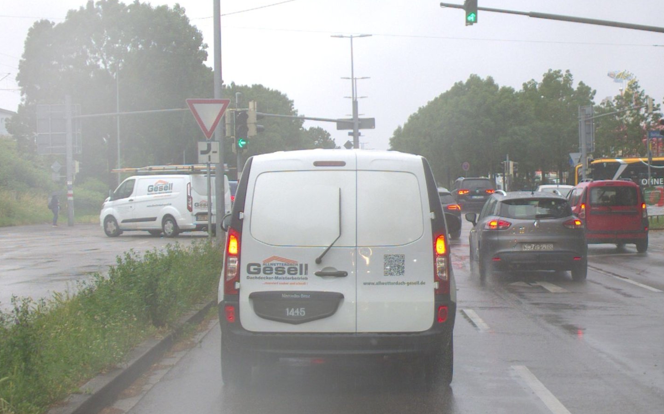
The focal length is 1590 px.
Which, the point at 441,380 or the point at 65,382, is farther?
the point at 441,380

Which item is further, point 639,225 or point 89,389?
point 639,225

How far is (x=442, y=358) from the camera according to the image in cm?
1105

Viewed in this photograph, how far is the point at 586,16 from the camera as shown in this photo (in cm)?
3819

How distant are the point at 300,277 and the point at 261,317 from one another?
1.29 feet

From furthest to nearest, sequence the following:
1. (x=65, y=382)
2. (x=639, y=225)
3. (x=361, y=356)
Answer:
(x=639, y=225) → (x=361, y=356) → (x=65, y=382)

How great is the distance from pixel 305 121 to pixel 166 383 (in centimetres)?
251

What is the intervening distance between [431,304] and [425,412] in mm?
747

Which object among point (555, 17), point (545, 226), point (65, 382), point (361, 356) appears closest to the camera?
point (65, 382)

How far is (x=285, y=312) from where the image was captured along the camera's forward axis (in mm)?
11062

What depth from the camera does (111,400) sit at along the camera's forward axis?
10.5 metres

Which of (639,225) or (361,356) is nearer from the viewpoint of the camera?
(361,356)

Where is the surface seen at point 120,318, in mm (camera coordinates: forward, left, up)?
(12812, 1701, -891)

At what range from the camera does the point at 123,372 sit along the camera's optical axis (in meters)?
11.6

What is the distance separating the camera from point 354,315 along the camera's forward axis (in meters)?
11.0

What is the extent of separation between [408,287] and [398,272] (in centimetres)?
13

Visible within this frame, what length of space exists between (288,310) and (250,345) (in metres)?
0.36

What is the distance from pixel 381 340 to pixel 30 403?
2712 millimetres

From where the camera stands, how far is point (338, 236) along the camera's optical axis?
36.2ft

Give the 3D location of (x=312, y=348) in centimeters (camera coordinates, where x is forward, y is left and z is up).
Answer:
(1098, 14, -97)

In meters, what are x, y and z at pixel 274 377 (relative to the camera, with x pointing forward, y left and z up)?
(11.05, 0.40, -1.18)

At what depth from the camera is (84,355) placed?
478 inches

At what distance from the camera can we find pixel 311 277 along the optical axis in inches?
436
